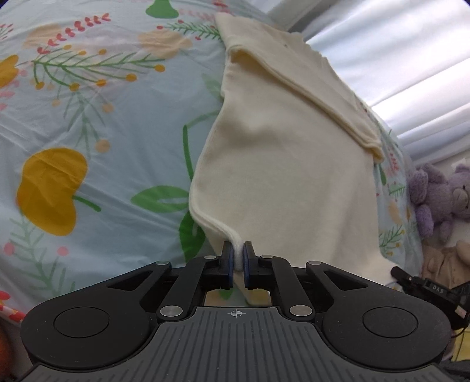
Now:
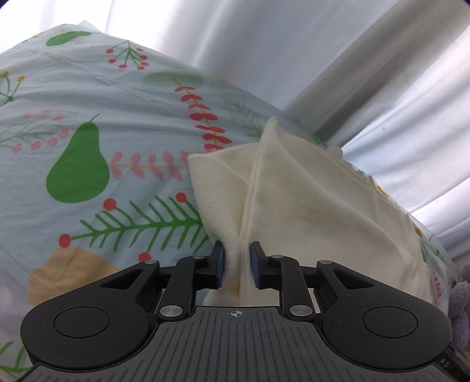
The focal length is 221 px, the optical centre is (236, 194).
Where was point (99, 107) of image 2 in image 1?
out of view
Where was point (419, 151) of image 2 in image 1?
[369, 53]
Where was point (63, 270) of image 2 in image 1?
[160, 33]
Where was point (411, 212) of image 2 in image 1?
[370, 106]
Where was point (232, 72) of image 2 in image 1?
out of view
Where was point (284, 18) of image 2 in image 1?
out of view
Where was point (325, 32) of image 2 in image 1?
out of view
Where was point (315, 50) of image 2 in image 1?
out of view
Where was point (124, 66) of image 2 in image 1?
out of view
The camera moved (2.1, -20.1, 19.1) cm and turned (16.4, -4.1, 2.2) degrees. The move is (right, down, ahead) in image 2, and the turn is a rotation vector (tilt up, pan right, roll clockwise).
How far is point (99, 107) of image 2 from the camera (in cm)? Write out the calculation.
Same point in image 1: out of view, so can't triangulate
Depth ~ 18.6 cm
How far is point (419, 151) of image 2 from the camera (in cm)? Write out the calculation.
Same point in image 1: (369, 53)
Lens distortion: too large to triangulate
Depth ~ 34.8 cm
